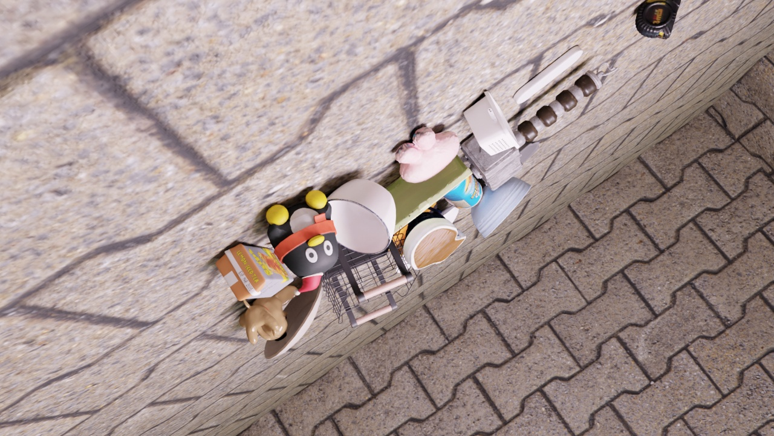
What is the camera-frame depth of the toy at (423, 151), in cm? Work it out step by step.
Opposite edges: (401, 178), (451, 131)
Real span parallel to the image plane ≈ 10.6 cm
Span in pixels = √((451 − 401)² + (178 − 131)²) = 69 px
Focal length ≈ 550 px
Depth = focal length × real span ÷ span in pixels = 550 × 10.6 ÷ 69 = 84.5 cm
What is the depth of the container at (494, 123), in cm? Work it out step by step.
Opposite edges: (485, 91), (514, 148)
Real span parallel to the image plane ≈ 10.4 cm
Span in pixels = √((514 − 485)² + (148 − 91)²) = 64 px
Depth = focal length × real span ÷ span in pixels = 550 × 10.4 ÷ 64 = 89.4 cm
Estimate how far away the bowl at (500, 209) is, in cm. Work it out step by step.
Opposite edges: (524, 181), (478, 231)
Real span parallel to the image plane ≈ 14.7 cm
Span in pixels = √((524 − 478)² + (231 − 181)²) = 68 px
Depth = focal length × real span ÷ span in pixels = 550 × 14.7 ÷ 68 = 118.9 cm
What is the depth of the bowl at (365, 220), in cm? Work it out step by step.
Opposite edges: (361, 179), (361, 253)
Real span parallel to the image plane ≈ 11.1 cm
Span in pixels = 253 − 179 = 74 px
Depth = focal length × real span ÷ span in pixels = 550 × 11.1 ÷ 74 = 82.5 cm
